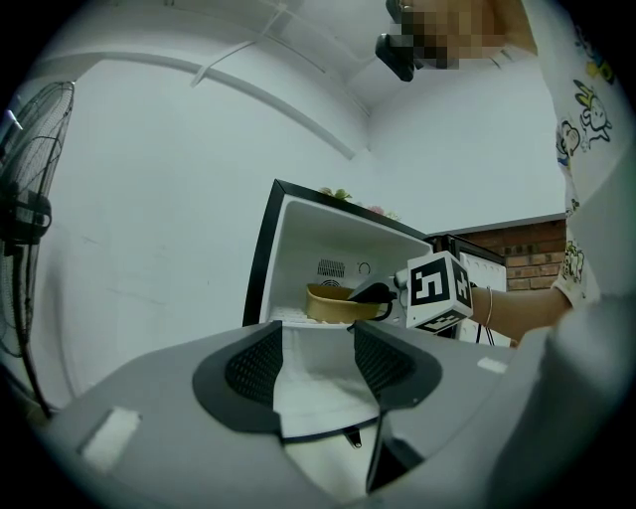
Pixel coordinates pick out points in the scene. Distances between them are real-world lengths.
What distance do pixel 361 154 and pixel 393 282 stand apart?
49.57 inches

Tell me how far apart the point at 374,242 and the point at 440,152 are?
972 mm

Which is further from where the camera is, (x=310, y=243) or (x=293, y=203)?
(x=310, y=243)

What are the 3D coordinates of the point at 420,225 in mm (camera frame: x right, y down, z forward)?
(604, -161, 787)

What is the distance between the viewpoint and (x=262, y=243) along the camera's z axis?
0.199 m

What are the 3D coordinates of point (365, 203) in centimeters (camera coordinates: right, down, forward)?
(32.9, -35.3, 102.6)

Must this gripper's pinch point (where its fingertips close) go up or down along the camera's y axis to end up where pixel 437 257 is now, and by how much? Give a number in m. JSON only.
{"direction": "up", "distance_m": 0.046}

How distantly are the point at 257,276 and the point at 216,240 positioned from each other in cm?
50.2

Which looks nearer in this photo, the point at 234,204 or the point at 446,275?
the point at 446,275

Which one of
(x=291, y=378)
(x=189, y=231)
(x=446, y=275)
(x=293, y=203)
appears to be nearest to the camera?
(x=446, y=275)

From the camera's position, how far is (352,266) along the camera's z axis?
481 millimetres

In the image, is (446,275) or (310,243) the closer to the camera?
(446,275)

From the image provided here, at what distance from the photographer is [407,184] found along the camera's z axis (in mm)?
884

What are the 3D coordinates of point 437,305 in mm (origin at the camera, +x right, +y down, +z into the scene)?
(126, 57, 130)

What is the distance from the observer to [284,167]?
0.764 meters

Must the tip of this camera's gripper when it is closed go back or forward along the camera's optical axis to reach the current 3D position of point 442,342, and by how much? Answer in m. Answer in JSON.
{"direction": "back", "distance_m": 0.059}

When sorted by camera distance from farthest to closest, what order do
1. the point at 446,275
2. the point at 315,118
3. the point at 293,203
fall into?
the point at 315,118
the point at 293,203
the point at 446,275

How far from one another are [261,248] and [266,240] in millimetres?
13

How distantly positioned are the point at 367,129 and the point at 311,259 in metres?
1.661

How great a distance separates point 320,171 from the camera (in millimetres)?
910

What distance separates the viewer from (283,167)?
75.9 centimetres

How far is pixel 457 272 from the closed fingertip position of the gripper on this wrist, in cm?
16.3

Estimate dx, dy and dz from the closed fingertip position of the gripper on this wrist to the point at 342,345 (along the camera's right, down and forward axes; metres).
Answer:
(0.065, 0.243, 0.318)

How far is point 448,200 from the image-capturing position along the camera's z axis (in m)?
0.666

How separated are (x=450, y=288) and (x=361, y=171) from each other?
1.167 metres

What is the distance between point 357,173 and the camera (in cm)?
106.6

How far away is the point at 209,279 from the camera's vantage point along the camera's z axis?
20.26 inches
